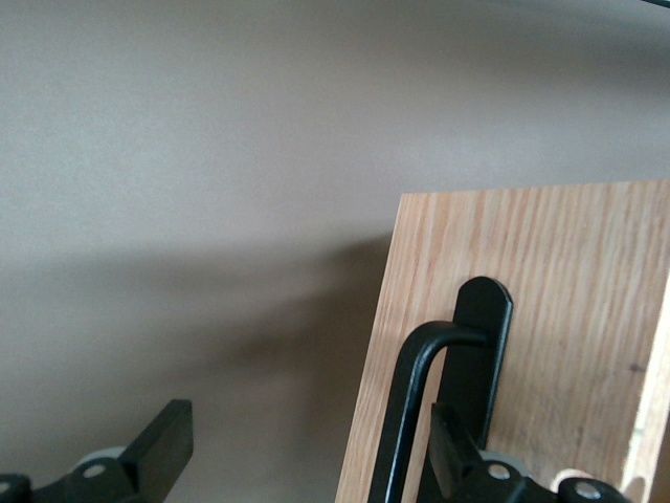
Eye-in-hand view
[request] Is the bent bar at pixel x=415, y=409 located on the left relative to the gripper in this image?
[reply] No.
